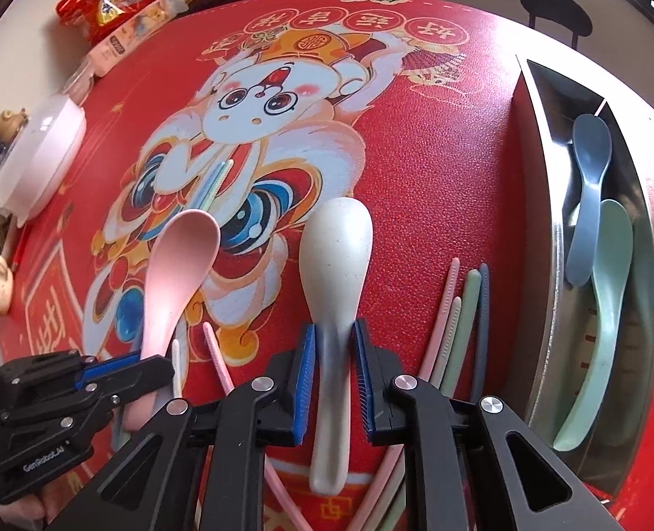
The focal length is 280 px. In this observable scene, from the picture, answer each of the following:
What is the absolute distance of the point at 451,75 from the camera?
0.569 ft

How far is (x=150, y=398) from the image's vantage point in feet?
0.410

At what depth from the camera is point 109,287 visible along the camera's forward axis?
0.548 feet

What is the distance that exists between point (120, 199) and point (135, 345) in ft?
0.441

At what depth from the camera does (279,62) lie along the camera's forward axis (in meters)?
0.212

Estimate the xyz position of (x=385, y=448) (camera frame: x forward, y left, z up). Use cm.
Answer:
(10.9, -2.7, -8.7)

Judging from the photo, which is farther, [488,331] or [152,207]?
[152,207]

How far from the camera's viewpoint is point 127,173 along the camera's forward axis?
203mm

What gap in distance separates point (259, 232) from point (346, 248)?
0.059 m

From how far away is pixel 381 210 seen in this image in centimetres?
14.6

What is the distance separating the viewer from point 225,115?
7.77 inches

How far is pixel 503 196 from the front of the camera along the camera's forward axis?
0.136 metres

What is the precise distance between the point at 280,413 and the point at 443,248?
0.360 feet

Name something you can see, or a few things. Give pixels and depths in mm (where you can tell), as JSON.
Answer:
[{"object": "white spoon", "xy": [334, 254], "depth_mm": 119}, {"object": "green spoon", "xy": [607, 290]}, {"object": "blue spoon", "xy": [589, 182]}, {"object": "black chair", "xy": [555, 10]}, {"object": "white lidded bowl", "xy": [40, 156]}, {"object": "steel tray", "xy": [549, 156], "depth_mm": 96}]

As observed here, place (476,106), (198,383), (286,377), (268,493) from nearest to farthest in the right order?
(286,377), (268,493), (198,383), (476,106)

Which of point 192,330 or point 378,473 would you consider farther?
point 192,330

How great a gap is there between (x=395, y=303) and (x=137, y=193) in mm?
217

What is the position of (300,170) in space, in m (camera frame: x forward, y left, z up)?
(0.164, 0.016, 0.059)
